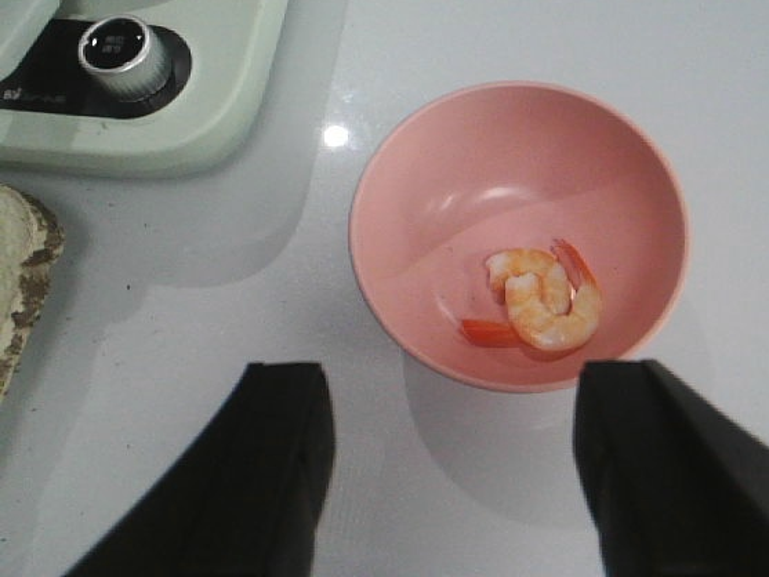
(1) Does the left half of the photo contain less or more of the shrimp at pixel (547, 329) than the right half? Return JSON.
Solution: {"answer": "less"}
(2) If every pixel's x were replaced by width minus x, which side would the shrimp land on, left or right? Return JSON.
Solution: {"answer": "left"}
